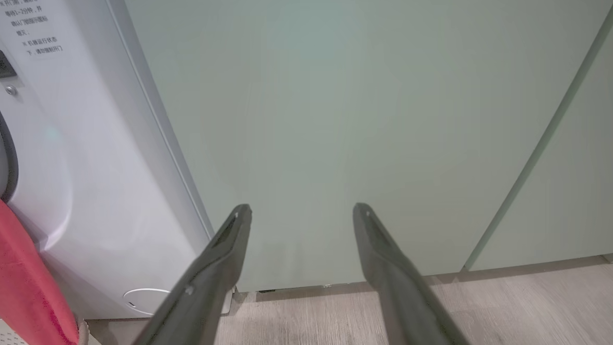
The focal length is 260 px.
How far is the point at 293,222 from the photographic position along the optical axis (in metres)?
0.36

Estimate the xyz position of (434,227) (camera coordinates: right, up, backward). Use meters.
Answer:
(0.198, -0.085, -0.394)

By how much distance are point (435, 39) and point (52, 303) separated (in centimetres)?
56.7

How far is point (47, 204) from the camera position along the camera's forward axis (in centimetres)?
30.9

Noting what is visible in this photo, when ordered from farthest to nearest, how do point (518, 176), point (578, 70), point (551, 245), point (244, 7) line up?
point (551, 245) > point (518, 176) > point (578, 70) > point (244, 7)

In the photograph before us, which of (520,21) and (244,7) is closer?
(244,7)

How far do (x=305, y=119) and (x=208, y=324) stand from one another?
0.23m

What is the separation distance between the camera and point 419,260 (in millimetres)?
446

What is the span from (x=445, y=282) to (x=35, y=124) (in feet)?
2.41

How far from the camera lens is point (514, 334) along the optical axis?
0.47 metres

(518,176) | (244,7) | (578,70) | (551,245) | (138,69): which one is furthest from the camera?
(551,245)

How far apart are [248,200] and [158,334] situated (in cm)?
27.4

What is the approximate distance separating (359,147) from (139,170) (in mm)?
241

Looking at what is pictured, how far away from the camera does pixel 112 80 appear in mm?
220

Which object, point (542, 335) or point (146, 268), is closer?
point (146, 268)

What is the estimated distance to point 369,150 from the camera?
29.8 centimetres

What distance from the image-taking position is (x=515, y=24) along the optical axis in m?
0.23

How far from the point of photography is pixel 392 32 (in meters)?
0.23

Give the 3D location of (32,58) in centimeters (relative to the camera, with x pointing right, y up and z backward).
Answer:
(-22.0, 9.2, -19.7)

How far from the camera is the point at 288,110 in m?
0.26

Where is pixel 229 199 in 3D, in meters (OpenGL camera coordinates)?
(-0.097, -0.034, -0.321)

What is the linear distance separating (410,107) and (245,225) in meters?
0.23
